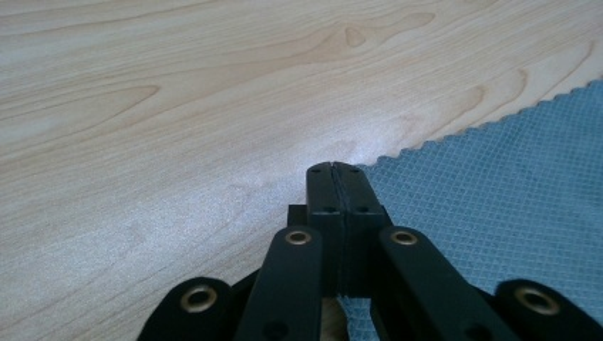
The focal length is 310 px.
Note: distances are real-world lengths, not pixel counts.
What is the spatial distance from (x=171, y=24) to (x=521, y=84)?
0.628 feet

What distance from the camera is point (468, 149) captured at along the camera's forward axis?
0.443 ft

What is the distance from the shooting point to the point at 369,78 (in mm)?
158

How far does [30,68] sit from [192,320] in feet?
0.496

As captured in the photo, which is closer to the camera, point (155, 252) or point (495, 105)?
point (155, 252)

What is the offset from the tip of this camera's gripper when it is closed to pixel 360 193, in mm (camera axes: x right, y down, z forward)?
(7, -1, -26)

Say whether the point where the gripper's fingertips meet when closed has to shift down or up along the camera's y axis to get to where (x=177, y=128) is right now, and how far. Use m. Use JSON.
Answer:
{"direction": "up", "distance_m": 0.026}

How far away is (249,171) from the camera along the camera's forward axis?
0.128 m

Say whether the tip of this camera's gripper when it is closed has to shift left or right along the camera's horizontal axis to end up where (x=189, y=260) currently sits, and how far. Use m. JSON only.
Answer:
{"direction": "left", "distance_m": 0.049}

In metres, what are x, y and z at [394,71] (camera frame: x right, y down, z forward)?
(0.049, -0.052, 0.163)

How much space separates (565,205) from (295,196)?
4.79 inches

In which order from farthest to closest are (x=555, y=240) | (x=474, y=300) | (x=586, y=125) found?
(x=586, y=125) > (x=555, y=240) > (x=474, y=300)

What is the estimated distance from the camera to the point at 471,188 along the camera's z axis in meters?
0.121

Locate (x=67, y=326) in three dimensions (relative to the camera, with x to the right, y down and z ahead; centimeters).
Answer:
(-7.4, 4.9, 9.7)

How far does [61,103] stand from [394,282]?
15.0cm

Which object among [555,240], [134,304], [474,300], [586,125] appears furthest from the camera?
[586,125]

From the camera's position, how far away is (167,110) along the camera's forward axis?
0.447 ft

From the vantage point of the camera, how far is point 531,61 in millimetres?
179

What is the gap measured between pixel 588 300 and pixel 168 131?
0.530 feet

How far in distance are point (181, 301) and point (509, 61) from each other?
205 millimetres

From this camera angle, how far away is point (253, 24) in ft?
0.545

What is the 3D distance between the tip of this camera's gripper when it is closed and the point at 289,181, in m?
0.021

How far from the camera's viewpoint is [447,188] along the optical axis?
4.65 inches

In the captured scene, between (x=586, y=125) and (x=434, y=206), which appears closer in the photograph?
(x=434, y=206)

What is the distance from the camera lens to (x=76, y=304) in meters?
0.100

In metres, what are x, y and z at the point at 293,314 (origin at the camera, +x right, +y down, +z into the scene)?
(-0.001, 0.024, 0.052)
